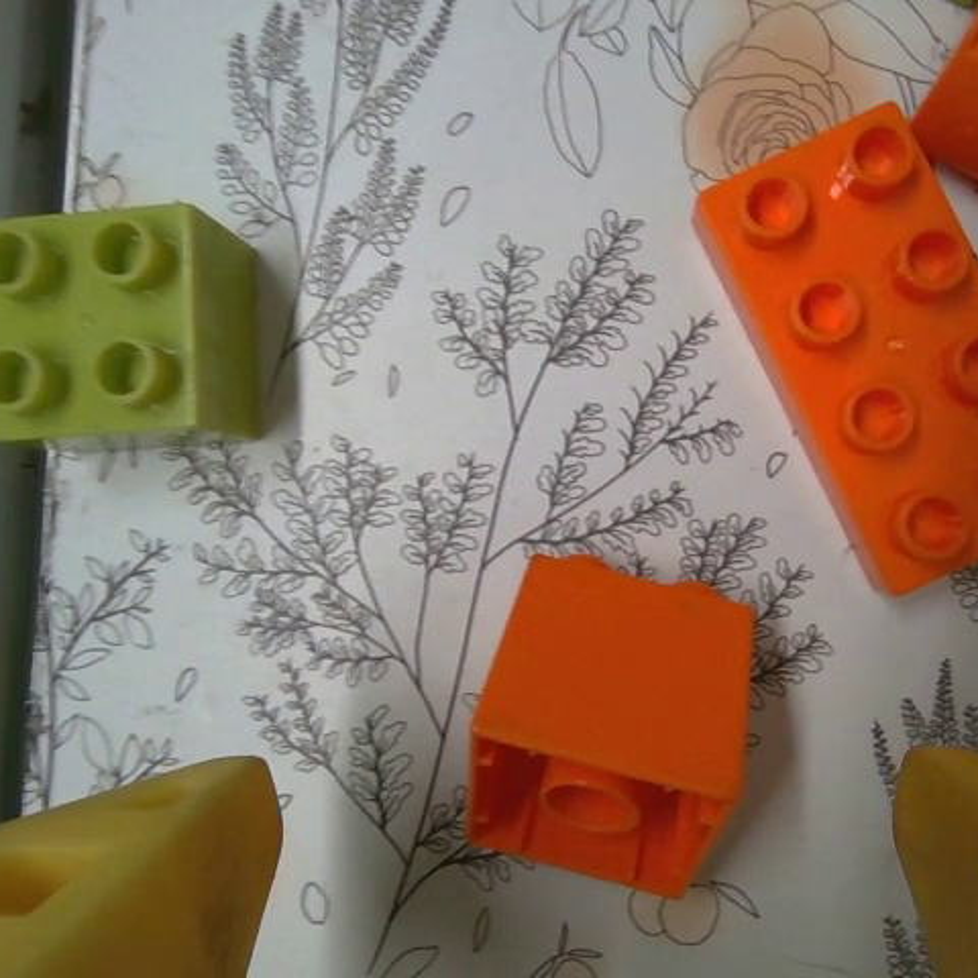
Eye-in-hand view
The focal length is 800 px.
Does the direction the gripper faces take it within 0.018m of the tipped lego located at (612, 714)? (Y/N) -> Y
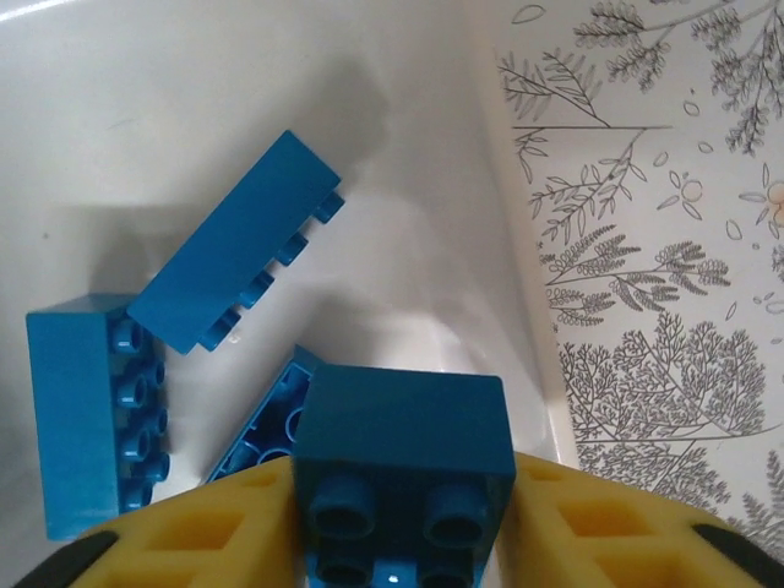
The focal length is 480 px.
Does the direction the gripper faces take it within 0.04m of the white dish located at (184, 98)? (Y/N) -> N
